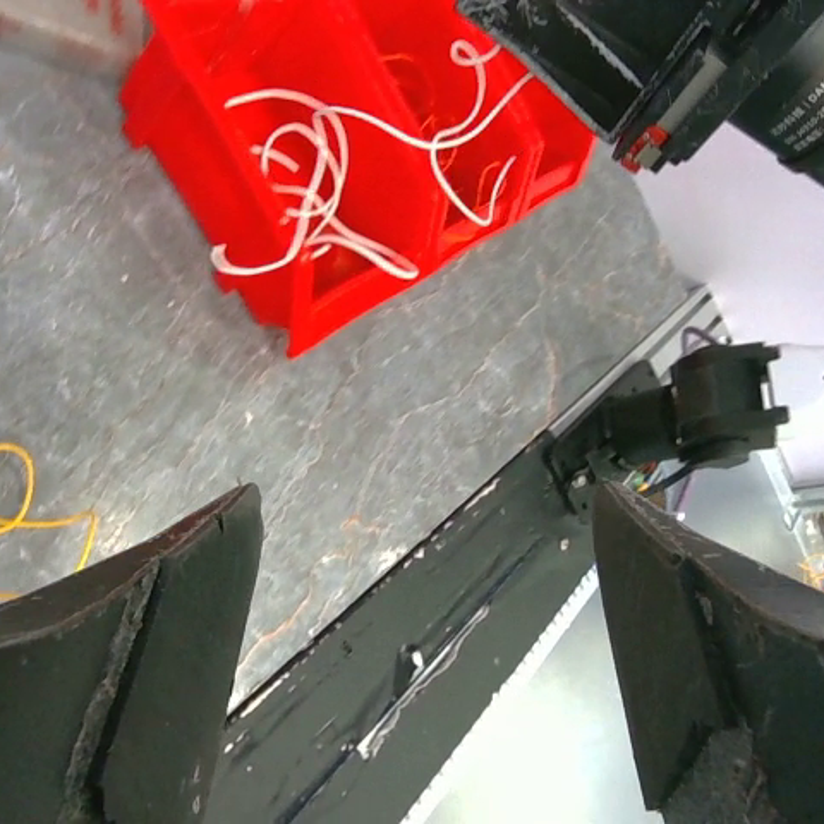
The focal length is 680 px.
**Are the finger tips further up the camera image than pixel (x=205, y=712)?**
Yes.

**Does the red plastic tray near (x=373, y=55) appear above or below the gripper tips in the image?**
Above.

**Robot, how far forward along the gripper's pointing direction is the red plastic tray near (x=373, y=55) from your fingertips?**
32.9 cm.

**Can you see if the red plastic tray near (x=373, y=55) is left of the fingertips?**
Yes.

